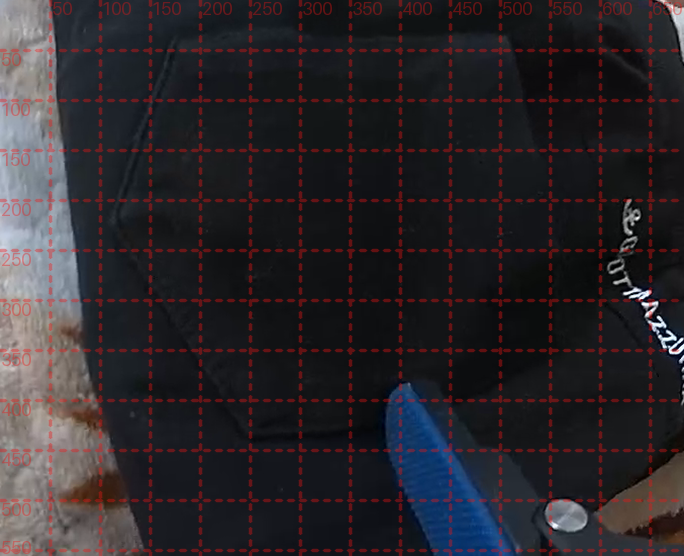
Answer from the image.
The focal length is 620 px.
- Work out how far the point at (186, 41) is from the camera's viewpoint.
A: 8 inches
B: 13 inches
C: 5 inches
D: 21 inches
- C
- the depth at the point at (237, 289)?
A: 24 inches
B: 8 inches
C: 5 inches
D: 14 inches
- C
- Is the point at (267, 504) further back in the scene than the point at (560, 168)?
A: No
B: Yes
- A
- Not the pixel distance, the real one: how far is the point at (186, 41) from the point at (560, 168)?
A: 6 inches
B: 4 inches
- B
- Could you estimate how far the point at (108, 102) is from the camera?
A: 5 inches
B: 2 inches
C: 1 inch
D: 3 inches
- A
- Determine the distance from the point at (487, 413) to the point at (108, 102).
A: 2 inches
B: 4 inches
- B
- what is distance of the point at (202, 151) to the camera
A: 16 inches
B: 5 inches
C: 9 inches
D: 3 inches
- B
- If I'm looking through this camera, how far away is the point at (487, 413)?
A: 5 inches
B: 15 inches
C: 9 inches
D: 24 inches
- A
